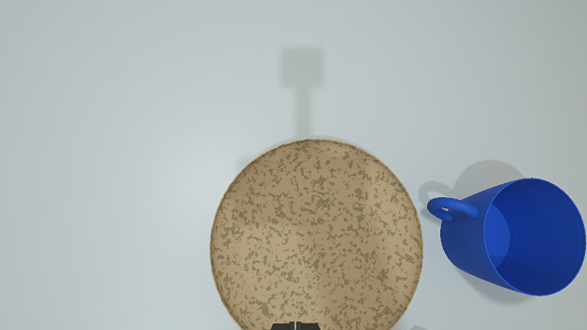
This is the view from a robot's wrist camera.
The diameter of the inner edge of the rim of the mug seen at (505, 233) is 98 mm.
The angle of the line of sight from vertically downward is 14°.
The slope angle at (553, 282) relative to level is 86°.
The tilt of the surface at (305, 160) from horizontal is 27°.
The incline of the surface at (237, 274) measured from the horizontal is 24°.
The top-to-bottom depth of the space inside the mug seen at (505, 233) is 80 mm.
